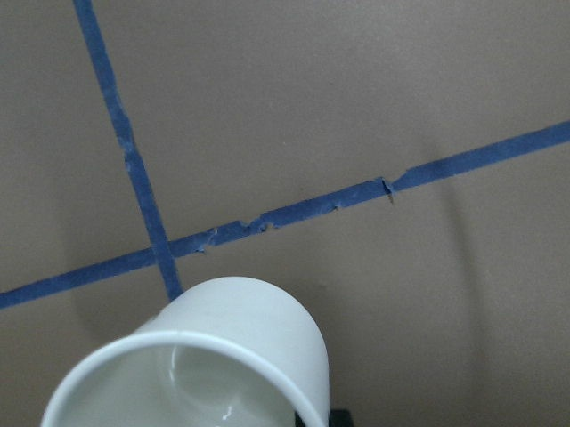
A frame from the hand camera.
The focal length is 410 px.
(1) Checking: how far is the spot at x=286, y=237 from the spot at x=49, y=254? In cm, please.
Solution: about 13.5 centimeters
(2) From this vantage point, how far off is the spot at x=101, y=268? In cm, please.
Solution: about 23.0 centimeters
(3) Estimate how far the spot at x=411, y=140 lies from the spot at x=101, y=268 in the physical scene. In cm, please.
Solution: about 18.1 centimeters
(4) For the log: distance between the spot at x=321, y=308 and the spot at x=272, y=108? In cm, please.
Solution: about 10.8 centimeters
